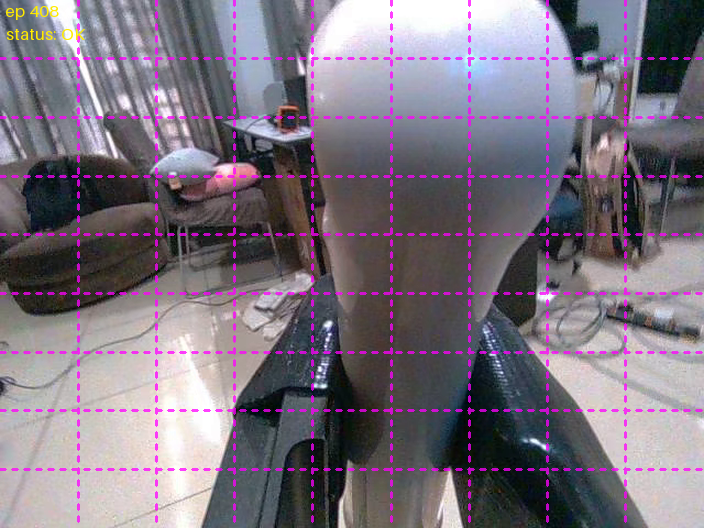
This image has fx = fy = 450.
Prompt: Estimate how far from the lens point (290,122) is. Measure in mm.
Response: 1403 millimetres

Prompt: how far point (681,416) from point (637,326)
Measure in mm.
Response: 337 millimetres

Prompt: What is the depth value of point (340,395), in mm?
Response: 64 millimetres

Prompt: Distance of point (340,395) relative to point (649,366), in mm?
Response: 1309 millimetres

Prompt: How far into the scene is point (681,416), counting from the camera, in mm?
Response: 980 millimetres

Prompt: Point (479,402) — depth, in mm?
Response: 65 millimetres

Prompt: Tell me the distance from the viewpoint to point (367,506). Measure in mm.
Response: 81 millimetres

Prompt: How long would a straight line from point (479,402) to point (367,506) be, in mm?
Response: 33 millimetres

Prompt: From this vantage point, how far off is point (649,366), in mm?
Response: 1120 millimetres

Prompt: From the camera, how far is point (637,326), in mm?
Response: 1266 millimetres

